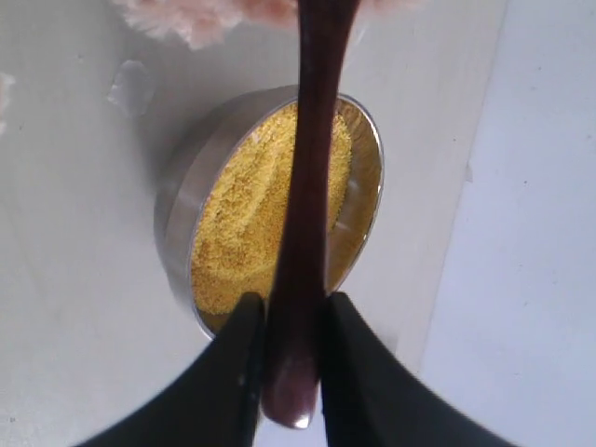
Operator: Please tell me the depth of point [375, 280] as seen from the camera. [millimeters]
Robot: 475 millimeters
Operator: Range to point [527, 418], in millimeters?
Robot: 575 millimeters
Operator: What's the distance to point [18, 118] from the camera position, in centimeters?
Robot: 18.2 centimeters
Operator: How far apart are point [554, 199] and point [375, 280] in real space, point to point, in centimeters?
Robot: 19.9 centimeters
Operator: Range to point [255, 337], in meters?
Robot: 0.092 meters
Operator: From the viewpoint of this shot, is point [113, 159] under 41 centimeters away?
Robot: yes
